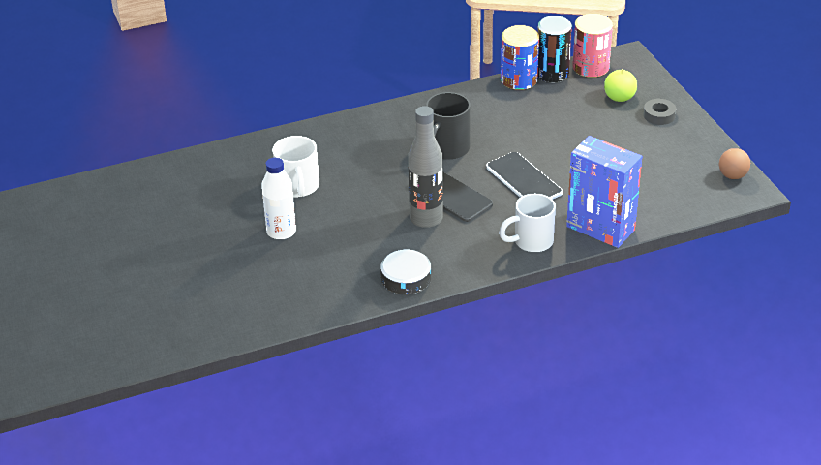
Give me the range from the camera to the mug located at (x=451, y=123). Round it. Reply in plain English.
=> It's 2.8 meters away.
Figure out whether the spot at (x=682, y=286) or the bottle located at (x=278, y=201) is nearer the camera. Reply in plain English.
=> That would be the bottle located at (x=278, y=201).
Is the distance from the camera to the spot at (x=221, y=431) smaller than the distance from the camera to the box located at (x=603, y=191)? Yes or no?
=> No
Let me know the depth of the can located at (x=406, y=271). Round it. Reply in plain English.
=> Somewhere near 2.5 meters.
